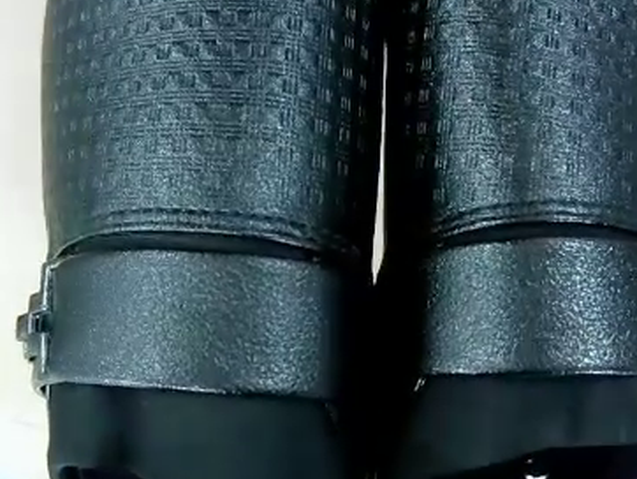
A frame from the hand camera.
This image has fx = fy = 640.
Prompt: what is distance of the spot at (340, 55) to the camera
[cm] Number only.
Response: 10.5

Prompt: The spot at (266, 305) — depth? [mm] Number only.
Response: 93

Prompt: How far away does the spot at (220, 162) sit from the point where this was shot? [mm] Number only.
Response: 97

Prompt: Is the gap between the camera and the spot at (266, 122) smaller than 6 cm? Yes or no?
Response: no

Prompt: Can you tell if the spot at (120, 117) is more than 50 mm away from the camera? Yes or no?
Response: yes

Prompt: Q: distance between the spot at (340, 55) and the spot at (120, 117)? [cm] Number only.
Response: 3.8

